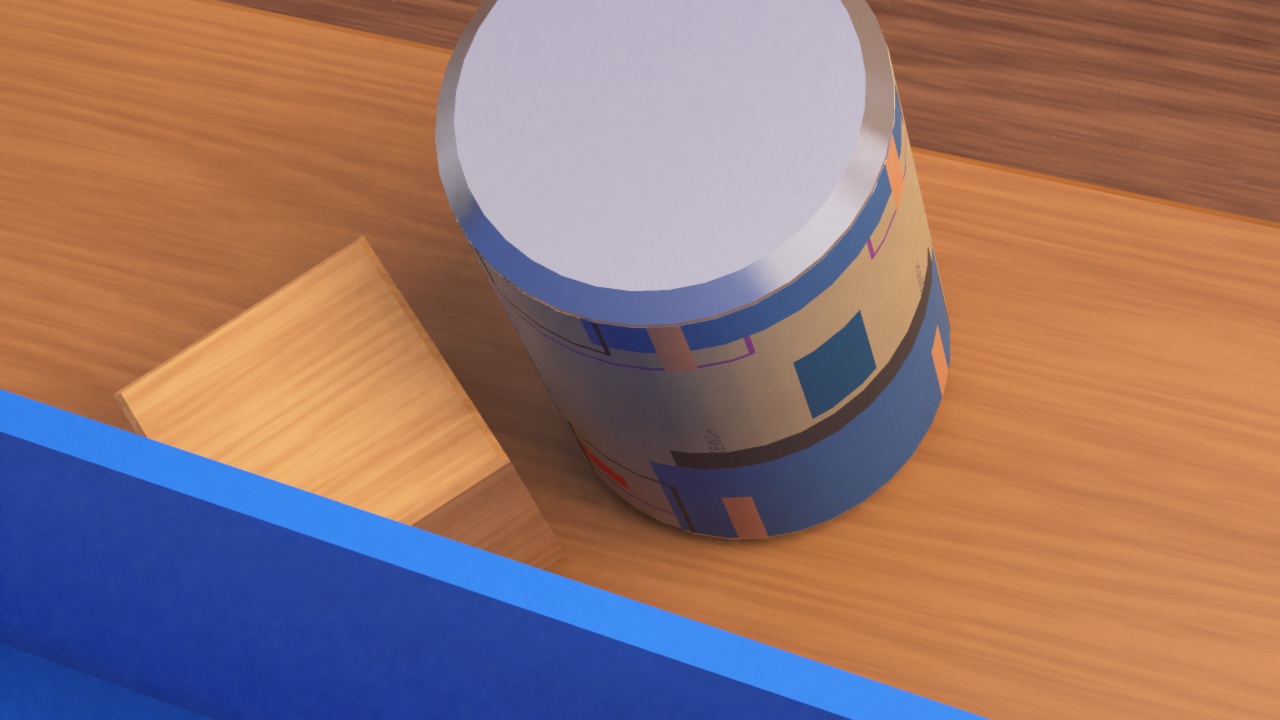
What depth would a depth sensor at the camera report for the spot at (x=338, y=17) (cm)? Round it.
172 cm

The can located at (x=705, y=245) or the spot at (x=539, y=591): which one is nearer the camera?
the spot at (x=539, y=591)

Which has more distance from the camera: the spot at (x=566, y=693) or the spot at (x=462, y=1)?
the spot at (x=462, y=1)

